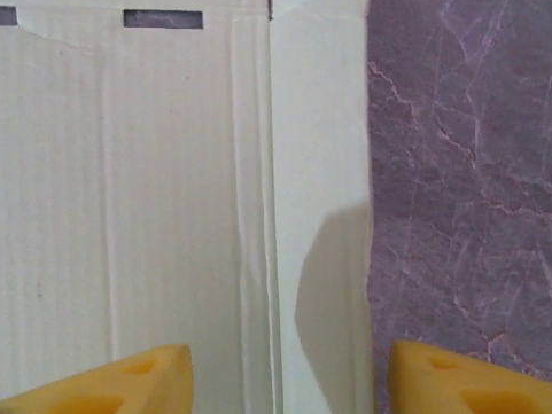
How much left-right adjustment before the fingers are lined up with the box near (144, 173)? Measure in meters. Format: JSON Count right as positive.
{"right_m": -0.037}
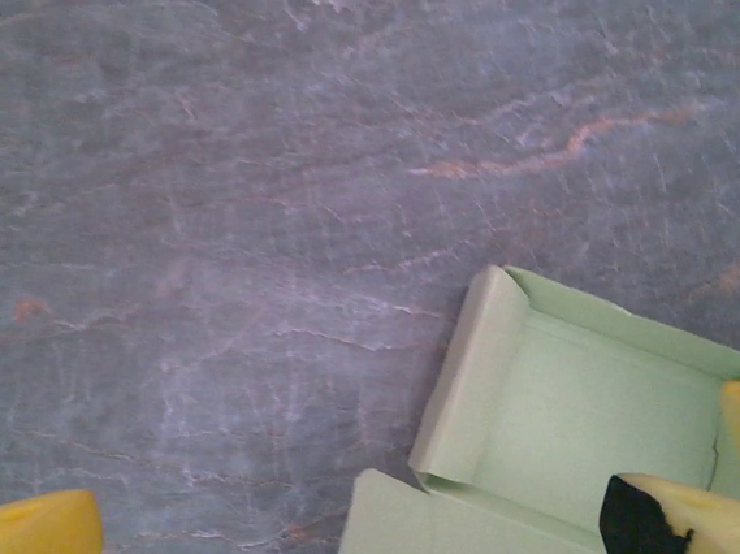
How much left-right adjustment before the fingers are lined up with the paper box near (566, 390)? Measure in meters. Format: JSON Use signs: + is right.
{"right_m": 0.113}
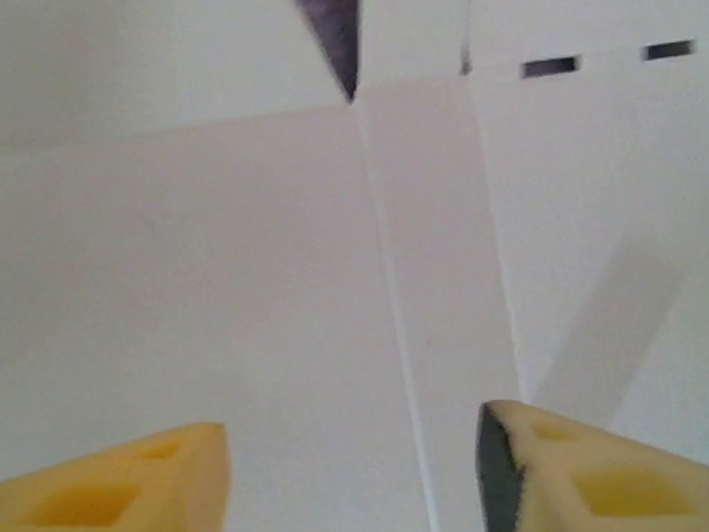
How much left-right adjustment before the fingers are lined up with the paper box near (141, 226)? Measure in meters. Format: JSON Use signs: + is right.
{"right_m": -0.049}
